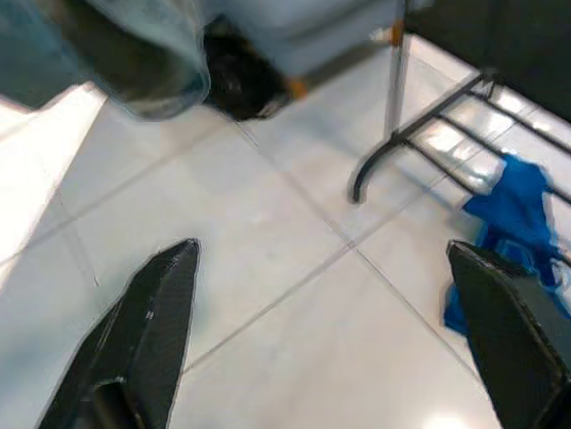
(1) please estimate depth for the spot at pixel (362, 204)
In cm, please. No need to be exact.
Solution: 95cm
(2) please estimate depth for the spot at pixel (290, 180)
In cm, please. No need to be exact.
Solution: 100cm
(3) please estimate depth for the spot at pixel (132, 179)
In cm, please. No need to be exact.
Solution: 106cm
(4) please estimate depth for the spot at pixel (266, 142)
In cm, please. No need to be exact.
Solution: 106cm
